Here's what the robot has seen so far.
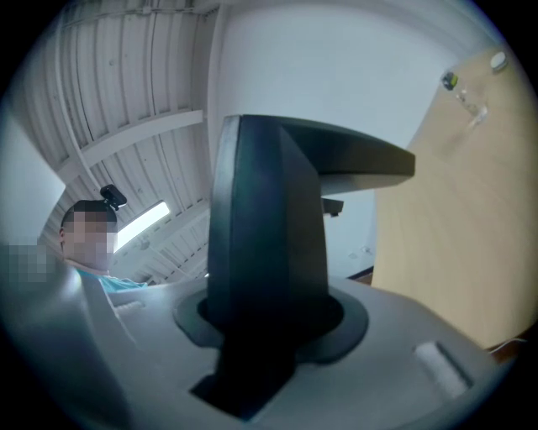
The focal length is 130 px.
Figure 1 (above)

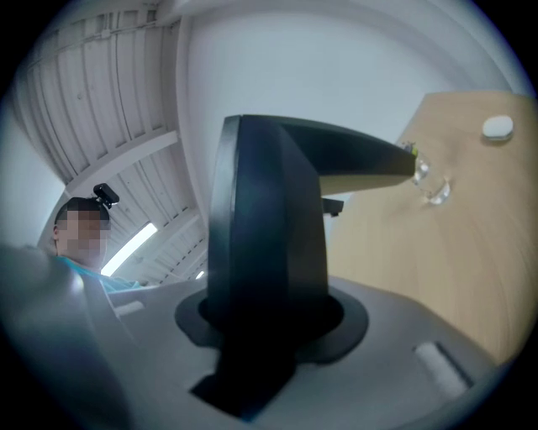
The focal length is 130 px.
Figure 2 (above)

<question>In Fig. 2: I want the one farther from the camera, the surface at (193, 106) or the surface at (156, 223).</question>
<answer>The surface at (156, 223).</answer>
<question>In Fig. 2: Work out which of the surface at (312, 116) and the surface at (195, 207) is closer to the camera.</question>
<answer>The surface at (312, 116).</answer>
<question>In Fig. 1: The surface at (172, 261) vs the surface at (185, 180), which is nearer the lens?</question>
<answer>The surface at (185, 180).</answer>
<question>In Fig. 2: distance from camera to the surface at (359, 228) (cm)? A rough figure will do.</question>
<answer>48 cm.</answer>
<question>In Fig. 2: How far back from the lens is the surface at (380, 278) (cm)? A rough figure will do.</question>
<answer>24 cm.</answer>
